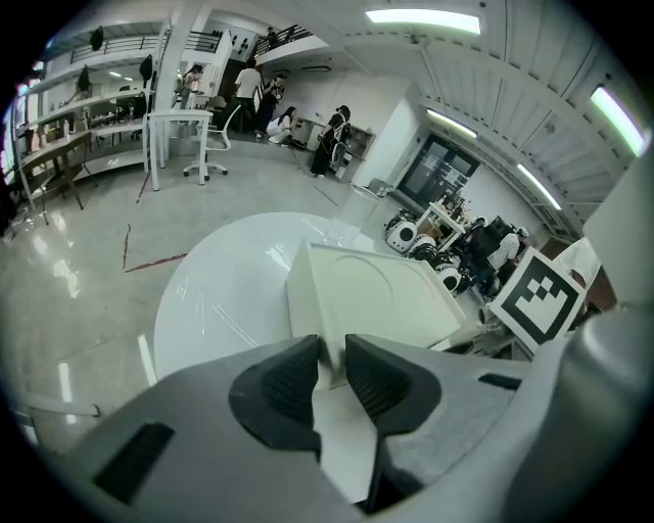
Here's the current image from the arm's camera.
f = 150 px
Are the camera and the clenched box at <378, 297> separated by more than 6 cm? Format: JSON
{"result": true}
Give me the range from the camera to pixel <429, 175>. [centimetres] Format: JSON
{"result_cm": 431}
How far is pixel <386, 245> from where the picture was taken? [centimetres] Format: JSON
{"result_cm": 209}
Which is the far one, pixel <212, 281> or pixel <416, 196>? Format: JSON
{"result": "pixel <416, 196>"}
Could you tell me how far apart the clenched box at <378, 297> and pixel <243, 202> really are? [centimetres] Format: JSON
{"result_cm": 173}
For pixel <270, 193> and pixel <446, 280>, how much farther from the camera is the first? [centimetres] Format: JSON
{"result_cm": 29}
